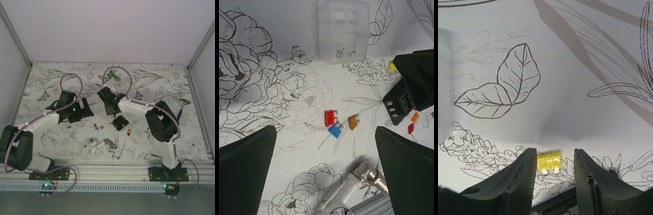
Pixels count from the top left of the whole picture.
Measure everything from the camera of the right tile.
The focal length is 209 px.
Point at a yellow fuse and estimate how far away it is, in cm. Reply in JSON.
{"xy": [548, 162], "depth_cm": 16.6}
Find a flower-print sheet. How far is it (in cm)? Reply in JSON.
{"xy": [599, 53], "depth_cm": 14.6}
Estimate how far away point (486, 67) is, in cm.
14.2
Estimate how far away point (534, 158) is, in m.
0.128
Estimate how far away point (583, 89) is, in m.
0.153
